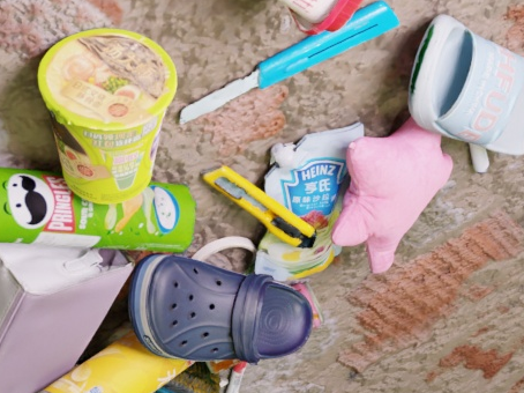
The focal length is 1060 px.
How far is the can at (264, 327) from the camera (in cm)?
124.1
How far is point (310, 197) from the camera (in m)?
1.108
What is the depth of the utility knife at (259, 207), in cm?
108.6
